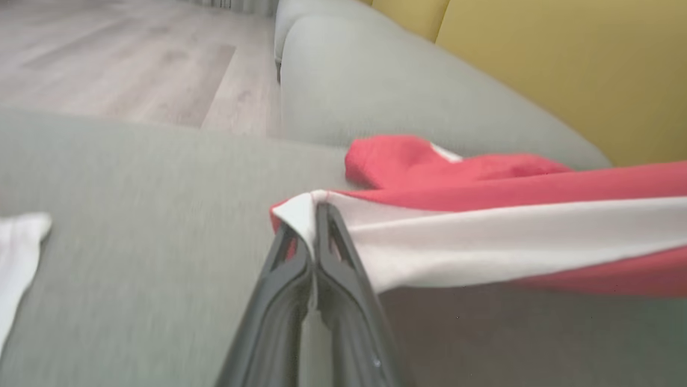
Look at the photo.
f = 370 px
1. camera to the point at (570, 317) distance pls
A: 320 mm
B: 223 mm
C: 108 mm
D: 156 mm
B
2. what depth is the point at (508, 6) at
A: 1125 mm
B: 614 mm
A
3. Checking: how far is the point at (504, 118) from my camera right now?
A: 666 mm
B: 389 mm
A
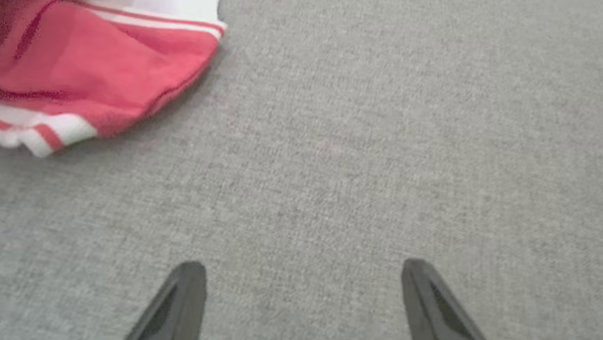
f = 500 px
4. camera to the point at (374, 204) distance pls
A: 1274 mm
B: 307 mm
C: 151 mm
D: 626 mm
C
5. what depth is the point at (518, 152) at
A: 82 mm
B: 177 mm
B
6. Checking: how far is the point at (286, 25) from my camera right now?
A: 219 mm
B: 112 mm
A
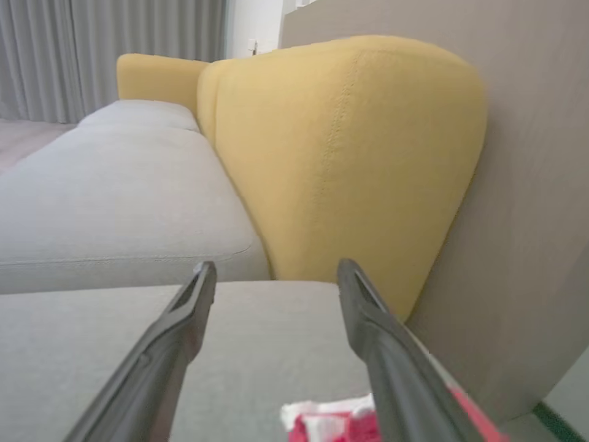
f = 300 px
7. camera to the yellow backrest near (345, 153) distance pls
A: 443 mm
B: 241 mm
A
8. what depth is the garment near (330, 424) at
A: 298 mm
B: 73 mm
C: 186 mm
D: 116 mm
C
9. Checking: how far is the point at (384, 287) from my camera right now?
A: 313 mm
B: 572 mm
B
